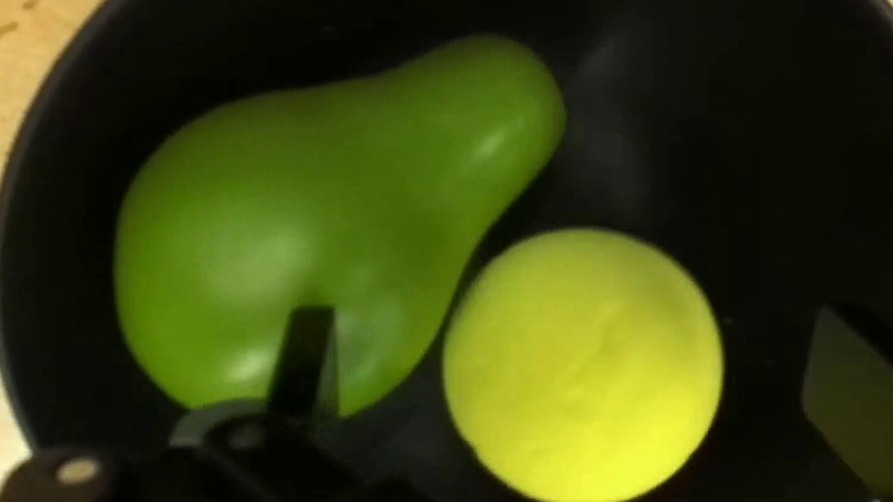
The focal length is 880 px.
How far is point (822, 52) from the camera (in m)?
0.150
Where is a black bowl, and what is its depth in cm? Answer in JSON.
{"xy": [761, 149], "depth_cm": 17.7}
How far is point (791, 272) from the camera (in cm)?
18.4
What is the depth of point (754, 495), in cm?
19.2
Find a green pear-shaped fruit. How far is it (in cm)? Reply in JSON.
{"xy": [324, 193], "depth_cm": 14.4}
